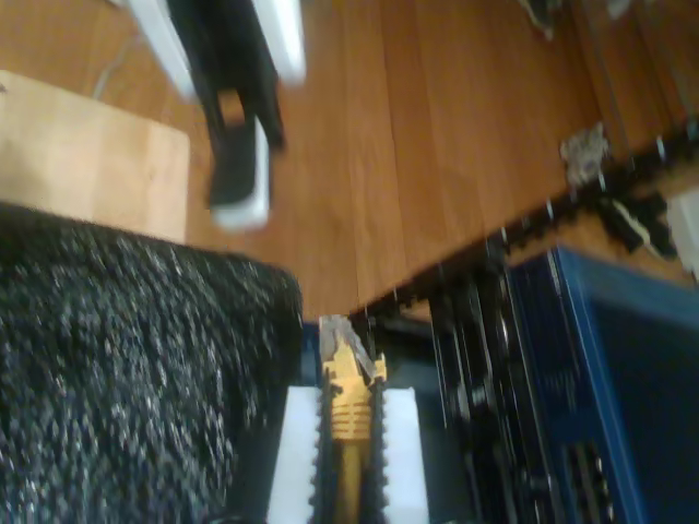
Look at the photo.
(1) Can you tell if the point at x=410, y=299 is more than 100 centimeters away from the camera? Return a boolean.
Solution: false
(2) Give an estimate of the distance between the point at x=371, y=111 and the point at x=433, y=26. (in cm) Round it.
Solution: 66 centimeters
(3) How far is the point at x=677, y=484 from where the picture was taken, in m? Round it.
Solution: 0.46 meters
